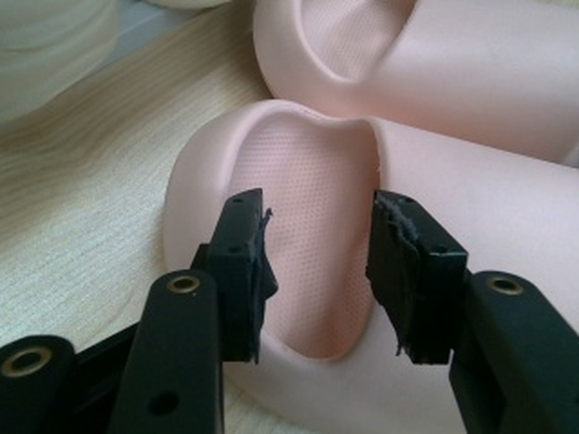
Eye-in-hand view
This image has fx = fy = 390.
Which sits closer to the camera, pixel x=386, y=89 or pixel x=418, y=384, in this frame? Answer in a sentence.
Out of pixel x=386, y=89 and pixel x=418, y=384, closest to the camera is pixel x=418, y=384.
Determine the distance from pixel x=418, y=384 to pixel x=245, y=134. Report lengths in cm. Answer in a sentence.
The distance of pixel x=418, y=384 from pixel x=245, y=134 is about 7.9 cm.
Any idea how far pixel x=444, y=416 is from pixel x=386, y=89 in cm? Answer in a sentence.
The distance from pixel x=444, y=416 to pixel x=386, y=89 is 11.4 cm.
